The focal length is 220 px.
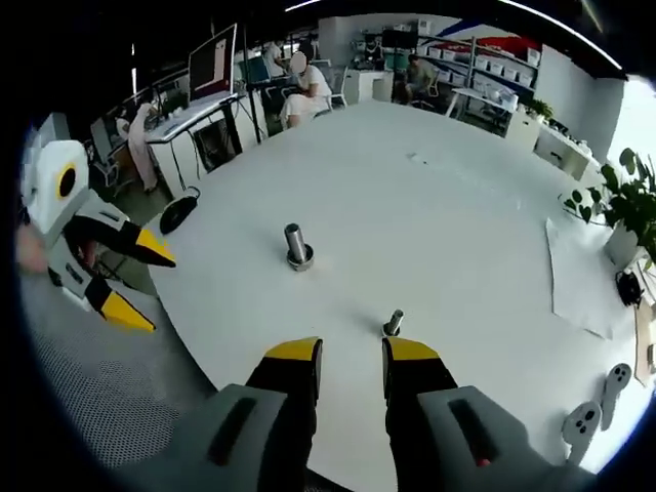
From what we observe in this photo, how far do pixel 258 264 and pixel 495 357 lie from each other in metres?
0.348

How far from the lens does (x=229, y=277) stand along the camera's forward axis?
0.943 ft

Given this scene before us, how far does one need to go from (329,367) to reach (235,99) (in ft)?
2.324

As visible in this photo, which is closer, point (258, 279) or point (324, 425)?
point (324, 425)

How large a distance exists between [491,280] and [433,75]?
221.37 inches

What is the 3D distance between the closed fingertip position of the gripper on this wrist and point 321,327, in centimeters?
12.4

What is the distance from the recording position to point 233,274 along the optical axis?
29.1cm

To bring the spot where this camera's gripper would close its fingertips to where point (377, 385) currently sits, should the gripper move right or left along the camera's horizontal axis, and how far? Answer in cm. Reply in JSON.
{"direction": "right", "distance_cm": 2.5}

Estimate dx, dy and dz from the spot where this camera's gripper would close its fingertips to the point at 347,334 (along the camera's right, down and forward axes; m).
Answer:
(-0.006, 0.047, 0.104)

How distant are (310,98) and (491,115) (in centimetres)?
359.4

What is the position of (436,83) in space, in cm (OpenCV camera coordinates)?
(219.5, -382.1, 373.0)

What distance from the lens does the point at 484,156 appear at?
54.3cm

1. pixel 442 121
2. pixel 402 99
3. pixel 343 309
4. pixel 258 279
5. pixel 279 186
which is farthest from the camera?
pixel 402 99

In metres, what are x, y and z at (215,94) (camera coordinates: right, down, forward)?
(-0.421, -0.494, 0.492)

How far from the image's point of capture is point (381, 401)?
17.9 centimetres

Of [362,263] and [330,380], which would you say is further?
[362,263]

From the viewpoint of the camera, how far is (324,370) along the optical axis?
20.4cm

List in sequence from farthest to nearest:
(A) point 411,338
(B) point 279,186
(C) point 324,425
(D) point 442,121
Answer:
(D) point 442,121, (B) point 279,186, (A) point 411,338, (C) point 324,425

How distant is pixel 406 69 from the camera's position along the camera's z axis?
317.6cm

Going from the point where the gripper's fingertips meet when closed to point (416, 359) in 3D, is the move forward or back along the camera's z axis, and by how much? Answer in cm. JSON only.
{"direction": "back", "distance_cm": 5.0}

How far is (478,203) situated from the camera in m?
0.380

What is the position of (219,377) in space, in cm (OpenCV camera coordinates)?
(-14.7, 15.9, 19.1)

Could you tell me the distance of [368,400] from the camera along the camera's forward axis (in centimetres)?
18.1

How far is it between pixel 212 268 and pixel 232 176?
0.955 ft

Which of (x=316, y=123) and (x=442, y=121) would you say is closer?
(x=316, y=123)

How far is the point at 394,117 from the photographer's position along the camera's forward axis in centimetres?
75.5

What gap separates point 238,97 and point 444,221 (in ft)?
2.165
